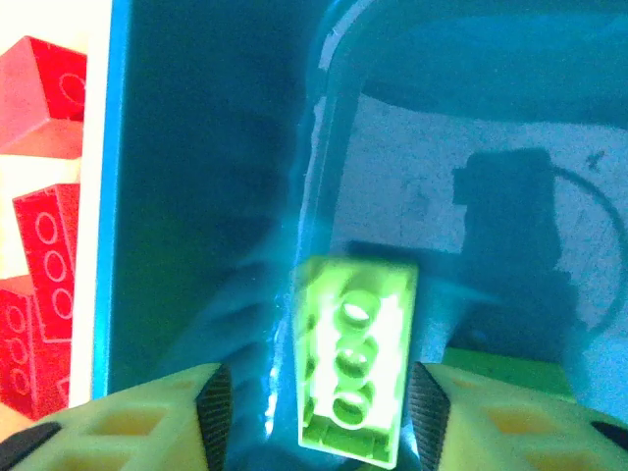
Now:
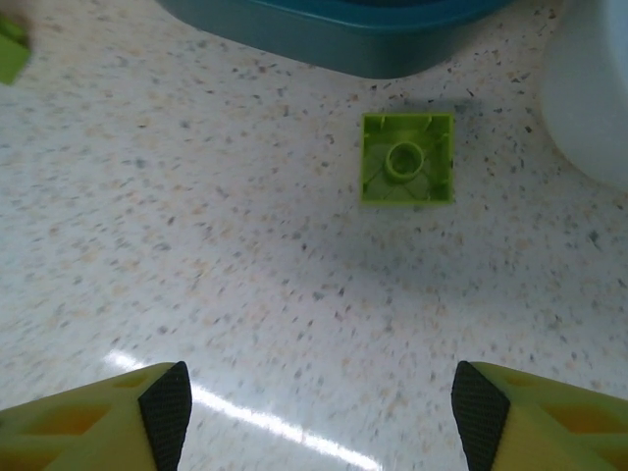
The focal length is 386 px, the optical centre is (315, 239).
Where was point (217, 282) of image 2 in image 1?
out of view
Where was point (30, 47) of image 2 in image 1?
out of view
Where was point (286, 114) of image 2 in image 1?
out of view
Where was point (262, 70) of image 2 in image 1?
out of view
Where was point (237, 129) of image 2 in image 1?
out of view
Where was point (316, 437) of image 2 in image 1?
out of view
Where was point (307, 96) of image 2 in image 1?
out of view
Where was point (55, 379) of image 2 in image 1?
out of view
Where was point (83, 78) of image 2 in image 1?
out of view
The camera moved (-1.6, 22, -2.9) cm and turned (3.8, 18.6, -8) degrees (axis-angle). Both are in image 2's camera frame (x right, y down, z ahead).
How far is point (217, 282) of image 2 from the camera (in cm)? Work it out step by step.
Match in image 1: out of view, so can't triangulate
Estimated depth: about 16.6 cm
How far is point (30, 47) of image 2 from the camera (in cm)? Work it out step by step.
Match in image 1: out of view, so can't triangulate
Estimated depth: about 17.3 cm
